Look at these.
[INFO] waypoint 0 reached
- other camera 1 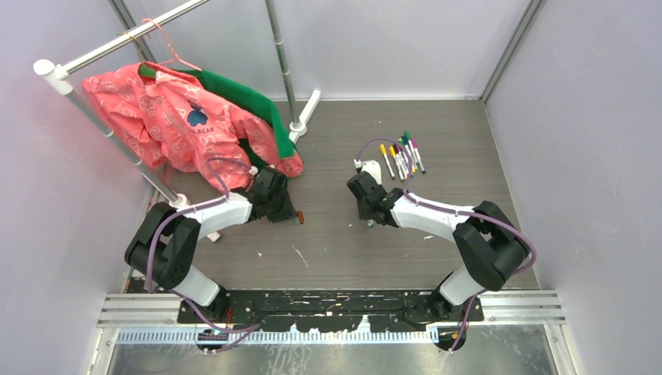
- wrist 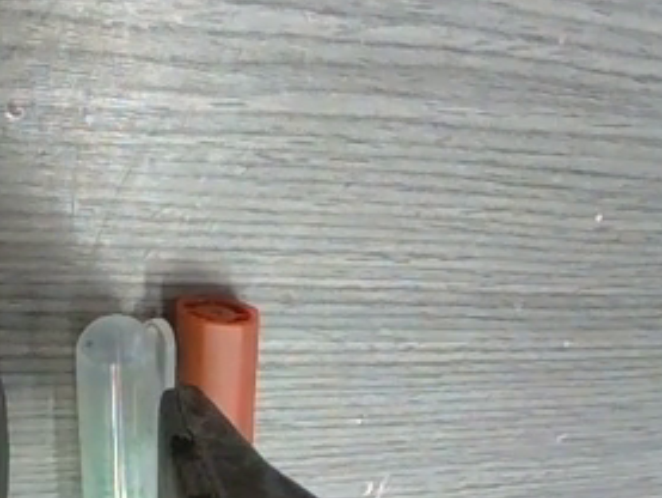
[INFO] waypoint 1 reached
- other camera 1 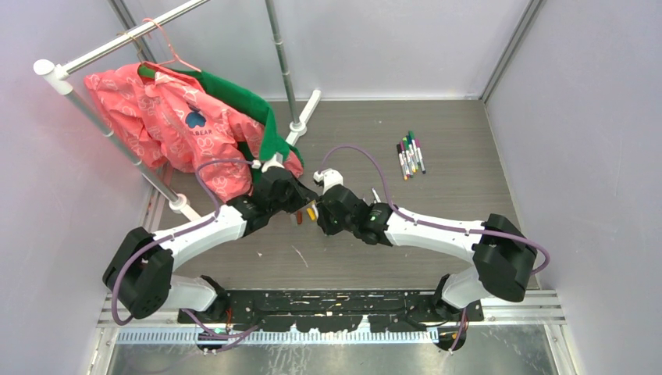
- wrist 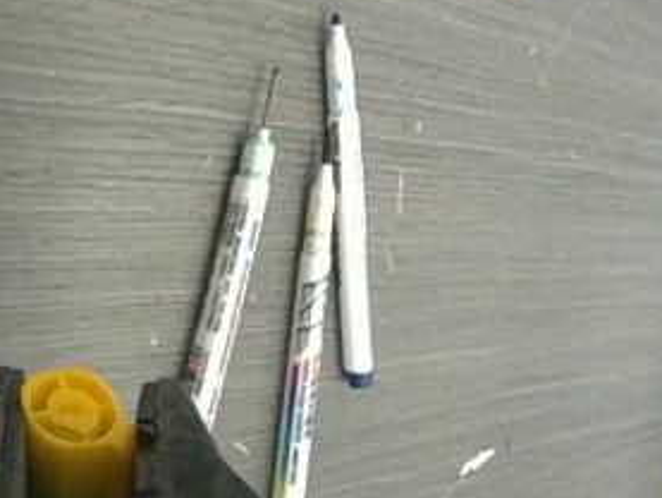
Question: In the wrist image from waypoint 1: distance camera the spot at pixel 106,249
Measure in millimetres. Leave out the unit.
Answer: 279

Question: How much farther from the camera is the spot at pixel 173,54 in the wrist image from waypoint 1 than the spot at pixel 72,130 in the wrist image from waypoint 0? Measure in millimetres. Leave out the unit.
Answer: 156

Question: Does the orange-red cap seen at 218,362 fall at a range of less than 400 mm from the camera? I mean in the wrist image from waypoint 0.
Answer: yes

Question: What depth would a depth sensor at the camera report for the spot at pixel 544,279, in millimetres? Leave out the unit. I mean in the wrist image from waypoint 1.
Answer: 501

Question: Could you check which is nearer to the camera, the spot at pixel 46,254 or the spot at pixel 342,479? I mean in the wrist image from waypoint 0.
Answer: spot at pixel 46,254

